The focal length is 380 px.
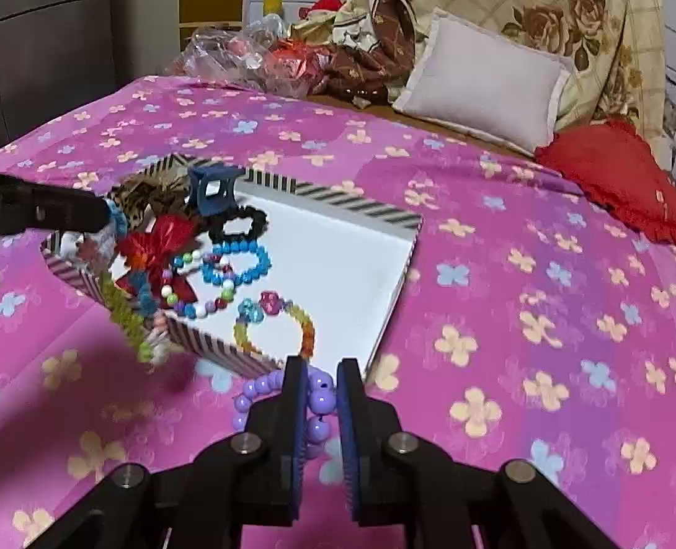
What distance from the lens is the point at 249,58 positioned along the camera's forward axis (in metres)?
0.946

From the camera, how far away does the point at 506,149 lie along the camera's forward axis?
2.637 ft

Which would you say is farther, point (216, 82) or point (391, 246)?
point (216, 82)

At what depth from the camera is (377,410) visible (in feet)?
0.309

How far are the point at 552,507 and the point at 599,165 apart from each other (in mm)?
776

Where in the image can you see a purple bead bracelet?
(258, 392)

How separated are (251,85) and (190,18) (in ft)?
2.420

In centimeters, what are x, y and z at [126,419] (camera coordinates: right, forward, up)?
(-14.6, 22.1, -10.2)

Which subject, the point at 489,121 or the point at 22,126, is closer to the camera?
the point at 489,121

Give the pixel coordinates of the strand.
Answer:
[128,312]

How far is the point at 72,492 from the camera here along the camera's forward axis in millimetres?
170

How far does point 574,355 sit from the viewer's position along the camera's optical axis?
0.305 metres

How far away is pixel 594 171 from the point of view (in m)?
0.604

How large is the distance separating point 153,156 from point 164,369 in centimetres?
40.3

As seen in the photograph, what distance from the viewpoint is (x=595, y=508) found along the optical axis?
0.631 ft

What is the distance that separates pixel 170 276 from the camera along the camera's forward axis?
30.2 centimetres

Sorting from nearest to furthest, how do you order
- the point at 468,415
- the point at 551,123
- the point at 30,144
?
the point at 468,415
the point at 30,144
the point at 551,123

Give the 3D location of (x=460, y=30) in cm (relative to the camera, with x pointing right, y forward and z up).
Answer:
(35.0, 85.4, 66.9)

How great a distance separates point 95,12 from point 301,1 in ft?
2.687
